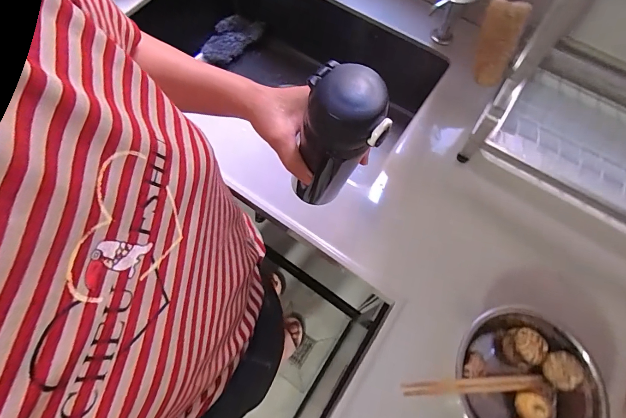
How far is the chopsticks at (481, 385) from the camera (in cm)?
41.7
